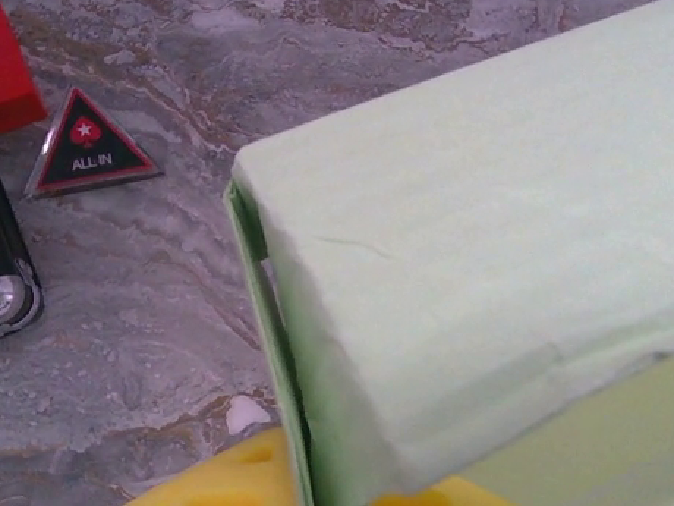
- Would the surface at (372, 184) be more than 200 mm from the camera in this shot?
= no
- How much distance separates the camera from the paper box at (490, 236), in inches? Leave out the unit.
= 2.9
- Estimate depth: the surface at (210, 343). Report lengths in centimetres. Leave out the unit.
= 29.2
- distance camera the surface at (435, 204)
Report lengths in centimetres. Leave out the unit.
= 7.8
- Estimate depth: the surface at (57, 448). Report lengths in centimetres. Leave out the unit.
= 26.6
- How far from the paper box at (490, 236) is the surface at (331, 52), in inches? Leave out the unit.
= 11.5
